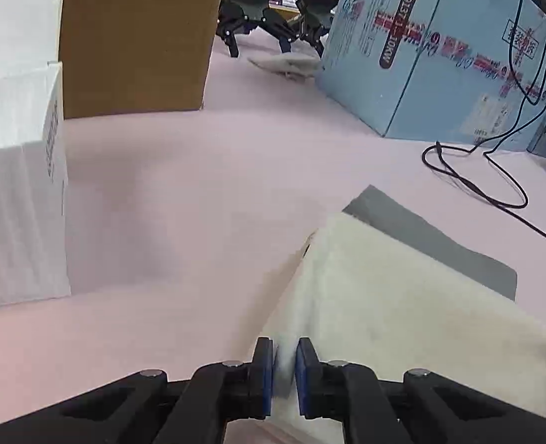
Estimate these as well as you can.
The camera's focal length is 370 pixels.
Q: What's the distance to the white cloth seen at column 404, row 307 from the camera position, in cm?
A: 18.6
Q: Do you see a big light blue carton anywhere? Yes or no?
A: Yes.
Q: Pick the farther one: point column 240, row 183 or point column 233, row 317.
A: point column 240, row 183
Q: Any brown cardboard box in view? Yes or no?
A: Yes.
